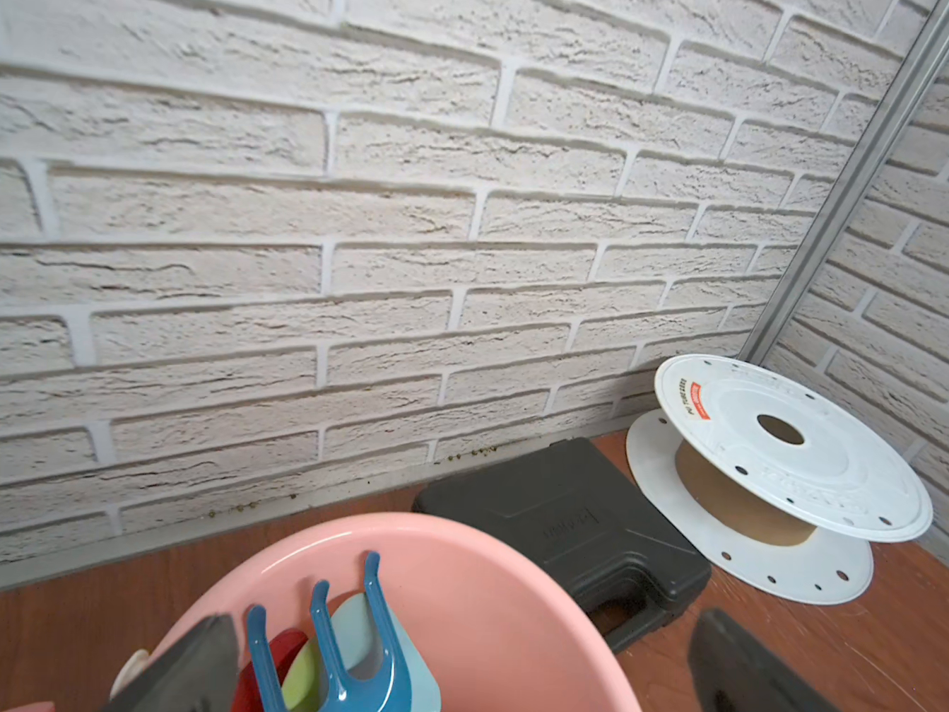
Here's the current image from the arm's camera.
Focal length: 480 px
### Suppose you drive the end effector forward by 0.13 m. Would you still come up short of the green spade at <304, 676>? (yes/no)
No

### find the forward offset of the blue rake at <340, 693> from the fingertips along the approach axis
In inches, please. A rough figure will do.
3

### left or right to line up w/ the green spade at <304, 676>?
left

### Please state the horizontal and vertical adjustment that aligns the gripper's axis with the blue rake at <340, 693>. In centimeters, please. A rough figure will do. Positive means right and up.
[-6, -17]

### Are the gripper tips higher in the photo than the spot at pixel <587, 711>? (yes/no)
Yes

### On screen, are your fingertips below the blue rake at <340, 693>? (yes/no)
No

